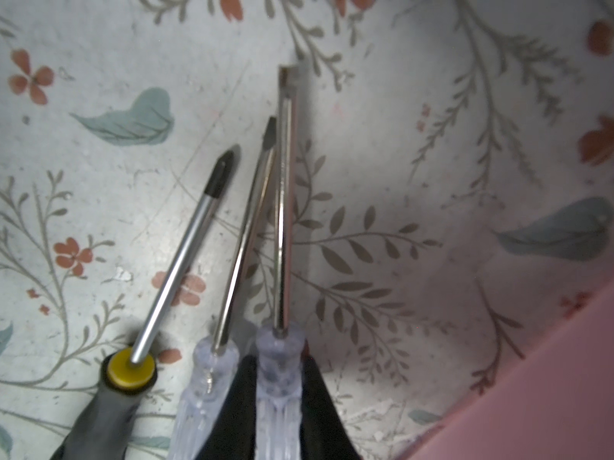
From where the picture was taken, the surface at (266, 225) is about 3.1 in away.
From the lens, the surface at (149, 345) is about 3.3 in away.
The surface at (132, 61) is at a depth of 2.5 in.
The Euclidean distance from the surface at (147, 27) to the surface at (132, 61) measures 0.3 in.
